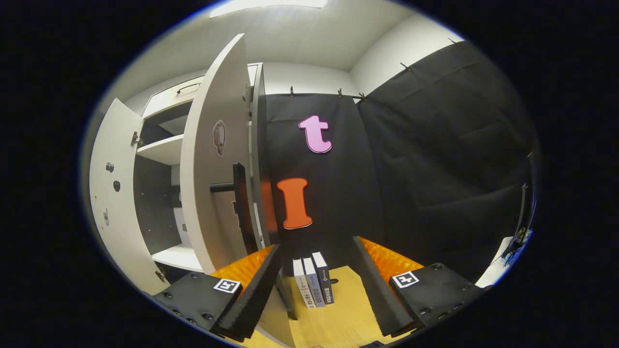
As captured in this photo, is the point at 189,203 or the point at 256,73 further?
the point at 256,73

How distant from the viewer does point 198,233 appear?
0.324 ft

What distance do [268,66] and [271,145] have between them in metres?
1.487

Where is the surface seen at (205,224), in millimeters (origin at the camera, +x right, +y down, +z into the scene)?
(-96, 49, 110)

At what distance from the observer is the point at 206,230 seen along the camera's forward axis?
10.9 centimetres

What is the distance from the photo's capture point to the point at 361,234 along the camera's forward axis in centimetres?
89.7

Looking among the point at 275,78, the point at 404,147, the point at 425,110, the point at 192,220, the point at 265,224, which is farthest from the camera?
the point at 275,78

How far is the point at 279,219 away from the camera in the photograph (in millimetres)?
816

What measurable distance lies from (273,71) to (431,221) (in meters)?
2.191

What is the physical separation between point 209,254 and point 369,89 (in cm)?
203.7

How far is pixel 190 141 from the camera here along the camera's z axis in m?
0.106

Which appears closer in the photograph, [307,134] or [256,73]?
[256,73]

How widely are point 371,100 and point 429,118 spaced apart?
534mm

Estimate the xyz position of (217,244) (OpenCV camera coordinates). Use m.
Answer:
(-0.095, 0.078, 0.122)

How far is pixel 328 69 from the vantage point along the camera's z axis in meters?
1.620

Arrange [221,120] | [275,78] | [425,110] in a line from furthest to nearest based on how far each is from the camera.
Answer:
[275,78] → [425,110] → [221,120]

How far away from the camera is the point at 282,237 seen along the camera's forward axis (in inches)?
31.58

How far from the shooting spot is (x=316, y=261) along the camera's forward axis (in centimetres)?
53.3

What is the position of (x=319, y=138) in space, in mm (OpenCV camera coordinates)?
(58, -276, 932)

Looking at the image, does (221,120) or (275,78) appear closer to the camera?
(221,120)

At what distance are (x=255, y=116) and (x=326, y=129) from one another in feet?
2.198

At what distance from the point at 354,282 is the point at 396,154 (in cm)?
91.9

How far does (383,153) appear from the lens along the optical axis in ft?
3.012
